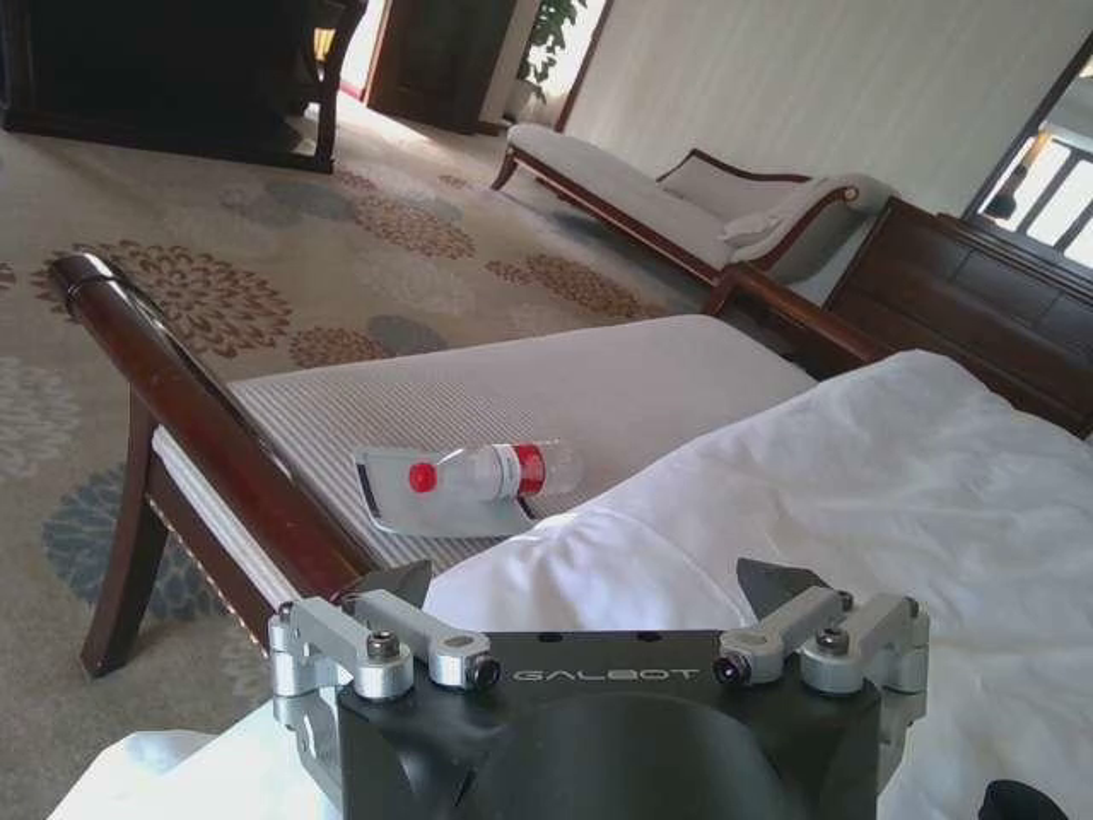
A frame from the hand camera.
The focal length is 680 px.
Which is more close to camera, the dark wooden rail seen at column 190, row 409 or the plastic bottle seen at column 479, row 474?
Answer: dark wooden rail
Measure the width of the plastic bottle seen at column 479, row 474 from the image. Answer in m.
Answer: 0.059
